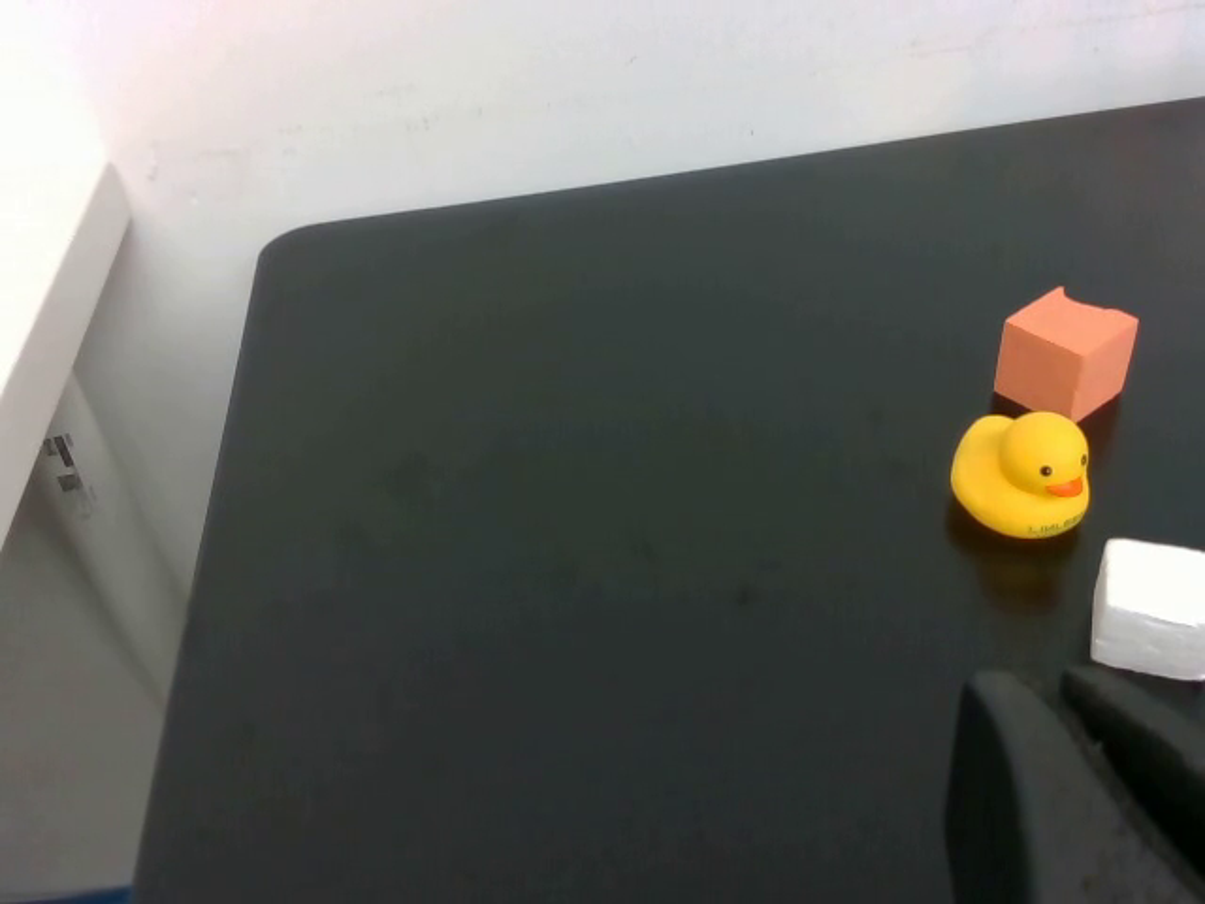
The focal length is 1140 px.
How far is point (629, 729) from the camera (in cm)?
37.4
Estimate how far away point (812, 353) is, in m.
0.529
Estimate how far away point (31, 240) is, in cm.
58.1
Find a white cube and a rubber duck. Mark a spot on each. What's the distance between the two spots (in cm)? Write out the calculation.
White cube: pixel (1149, 603), depth ≈ 36.5 cm
Rubber duck: pixel (1019, 475), depth ≈ 41.3 cm
Offset in the image plane ≈ 4.6 cm
Depth offset = 41.3 - 36.5 = 4.8 cm
Distance = sqrt(offset in the image plane^2 + depth offset^2) = sqrt(4.6^2 + 4.8^2) = 6.6 cm
